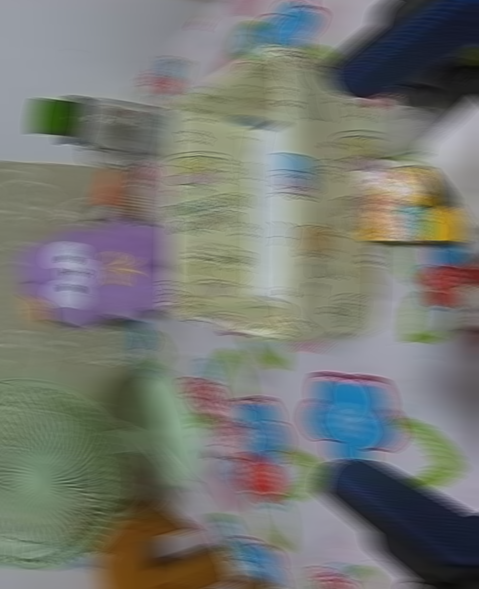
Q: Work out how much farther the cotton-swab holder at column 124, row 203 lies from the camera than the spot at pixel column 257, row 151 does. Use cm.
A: 19.8 cm
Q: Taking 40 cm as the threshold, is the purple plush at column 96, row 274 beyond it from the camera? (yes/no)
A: yes
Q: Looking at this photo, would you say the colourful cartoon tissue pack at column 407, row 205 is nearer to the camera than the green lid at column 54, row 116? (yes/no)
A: yes
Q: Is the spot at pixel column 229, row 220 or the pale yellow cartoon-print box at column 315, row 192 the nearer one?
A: the pale yellow cartoon-print box at column 315, row 192
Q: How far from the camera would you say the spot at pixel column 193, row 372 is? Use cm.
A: 54.0 cm
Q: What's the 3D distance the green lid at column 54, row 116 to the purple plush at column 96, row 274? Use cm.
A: 22.0 cm
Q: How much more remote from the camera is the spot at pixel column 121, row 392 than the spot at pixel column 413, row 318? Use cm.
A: 37.7 cm
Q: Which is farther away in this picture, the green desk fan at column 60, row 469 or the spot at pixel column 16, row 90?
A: the spot at pixel column 16, row 90
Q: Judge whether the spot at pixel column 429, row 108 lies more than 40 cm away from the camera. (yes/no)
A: no
